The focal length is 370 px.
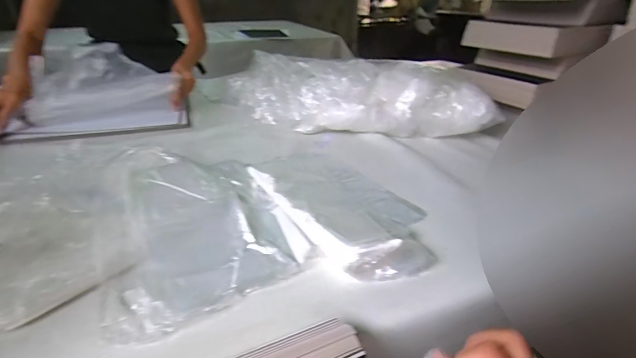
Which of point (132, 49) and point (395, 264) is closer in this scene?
point (395, 264)

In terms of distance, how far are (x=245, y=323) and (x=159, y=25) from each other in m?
1.198

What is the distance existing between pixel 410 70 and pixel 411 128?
13.1 cm

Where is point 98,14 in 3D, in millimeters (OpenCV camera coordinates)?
(-681, -508, 1146)

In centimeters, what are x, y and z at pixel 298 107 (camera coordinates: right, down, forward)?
(-4.5, -16.3, 84.7)

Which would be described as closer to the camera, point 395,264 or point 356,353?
point 356,353

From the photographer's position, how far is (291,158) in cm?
74.0

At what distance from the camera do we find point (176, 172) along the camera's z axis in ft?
2.007

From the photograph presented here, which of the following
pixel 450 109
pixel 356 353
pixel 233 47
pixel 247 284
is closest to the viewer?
pixel 356 353

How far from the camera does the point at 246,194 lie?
0.588m

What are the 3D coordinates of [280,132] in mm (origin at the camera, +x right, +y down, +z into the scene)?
(-89, -108, 866)

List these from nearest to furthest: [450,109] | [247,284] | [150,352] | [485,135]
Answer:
[150,352] → [247,284] → [450,109] → [485,135]

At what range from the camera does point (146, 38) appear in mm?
1261

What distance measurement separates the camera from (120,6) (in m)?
1.155

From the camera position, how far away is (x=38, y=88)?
875 mm

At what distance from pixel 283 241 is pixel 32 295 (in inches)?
10.76

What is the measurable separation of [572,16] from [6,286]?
1.109 m

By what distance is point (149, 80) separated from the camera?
0.965 metres

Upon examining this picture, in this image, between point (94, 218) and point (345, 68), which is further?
point (345, 68)

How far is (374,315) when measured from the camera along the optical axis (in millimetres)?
383

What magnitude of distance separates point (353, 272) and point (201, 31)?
3.396 feet

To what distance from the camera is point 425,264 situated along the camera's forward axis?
0.442 m

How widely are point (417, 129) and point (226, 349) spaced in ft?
2.092
